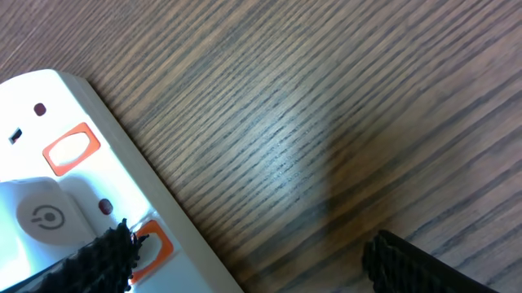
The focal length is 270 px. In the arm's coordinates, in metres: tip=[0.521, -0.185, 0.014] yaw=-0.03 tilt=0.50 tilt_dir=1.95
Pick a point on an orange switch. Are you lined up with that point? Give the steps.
Orange switch: pixel (153, 243)
Going straight down, the gripper lands at: (269, 225)
Gap right in the image ≈ -0.043 m
Gap up in the image ≈ -0.004 m
Image right, in the arm's axes = (cos(yaw), sin(yaw)) = (cos(-0.03), sin(-0.03)) = (1.000, -0.030)
Image up, in the arm's axes = (-sin(yaw), cos(yaw)) = (0.030, 1.000)
Move = gap right × image right + gap up × image up = -0.043 × (1.000, -0.030) + (-0.004) × (0.030, 1.000) = (-0.043, -0.003) m
New position = tip + move = (0.521, -0.185) + (-0.043, -0.003) = (0.478, -0.188) m
Distance to move = √((-0.043)² + (-0.003)²) = 0.043 m
Lined up (within 0.02 m)? 0.043 ≥ 0.02, so no
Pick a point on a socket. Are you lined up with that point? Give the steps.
Socket: pixel (49, 212)
Going straight down, the gripper lands at: (269, 225)
Gap right in the image ≈ -0.066 m
Gap up in the image ≈ 0.012 m
Image right, in the arm's axes = (cos(yaw), sin(yaw)) = (cos(-0.03), sin(-0.03)) = (1.000, -0.030)
Image up, in the arm's axes = (-sin(yaw), cos(yaw)) = (0.030, 1.000)
Move = gap right × image right + gap up × image up = -0.066 × (1.000, -0.030) + 0.012 × (0.030, 1.000) = (-0.066, 0.014) m
New position = tip + move = (0.521, -0.185) + (-0.066, 0.014) = (0.455, -0.171) m
Distance to move = √((-0.066)² + 0.014²) = 0.067 m
Lined up (within 0.02 m)? 0.067 ≥ 0.02, so no
